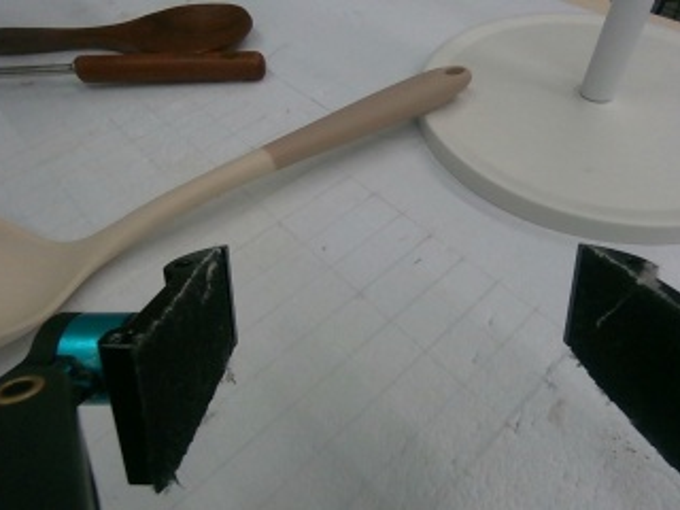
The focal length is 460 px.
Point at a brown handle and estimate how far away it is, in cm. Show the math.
Position in the image: (215, 66)
Edge pixels: (75, 66), (264, 66)
Apparent span = 264 - 75 = 189 px
Real span ~ 12.5 cm
Distance = focal length * real span / apparent span = 460 * 12.5 / 189 = 30.4 cm
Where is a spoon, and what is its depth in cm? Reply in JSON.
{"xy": [205, 26], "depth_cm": 35.2}
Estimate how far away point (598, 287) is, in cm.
9.0
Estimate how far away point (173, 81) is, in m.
0.318
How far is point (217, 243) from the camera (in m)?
0.226
